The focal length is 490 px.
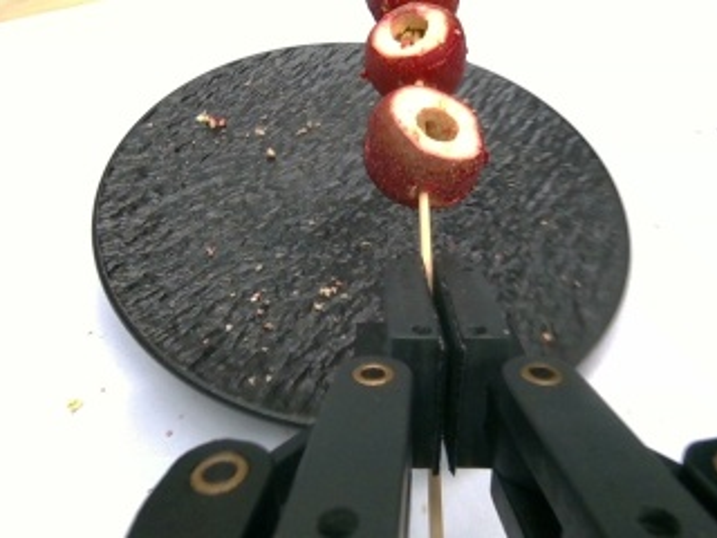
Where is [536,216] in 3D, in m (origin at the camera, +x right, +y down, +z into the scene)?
(0.075, -0.022, 0.201)

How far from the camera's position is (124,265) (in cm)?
16.8

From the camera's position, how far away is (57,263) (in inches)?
7.62

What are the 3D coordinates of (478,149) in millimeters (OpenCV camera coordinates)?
(24, -24, 97)

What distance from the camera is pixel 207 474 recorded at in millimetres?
58

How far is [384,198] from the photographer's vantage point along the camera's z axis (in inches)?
8.29

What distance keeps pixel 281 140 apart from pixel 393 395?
0.601ft

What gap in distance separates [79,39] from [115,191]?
162 millimetres

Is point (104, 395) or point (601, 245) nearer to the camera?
point (104, 395)

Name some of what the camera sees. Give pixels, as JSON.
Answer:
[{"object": "thin wooden skewer", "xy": [424, 232]}]

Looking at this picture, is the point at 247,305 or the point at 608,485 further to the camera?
the point at 247,305

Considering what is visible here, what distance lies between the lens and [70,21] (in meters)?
0.30

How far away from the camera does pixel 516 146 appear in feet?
0.74

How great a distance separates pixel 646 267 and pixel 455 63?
0.14 meters

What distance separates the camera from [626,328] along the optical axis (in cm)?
18.7

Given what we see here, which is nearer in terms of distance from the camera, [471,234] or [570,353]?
[570,353]

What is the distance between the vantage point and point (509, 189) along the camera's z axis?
21.2 cm

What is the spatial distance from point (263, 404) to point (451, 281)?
2.89 inches
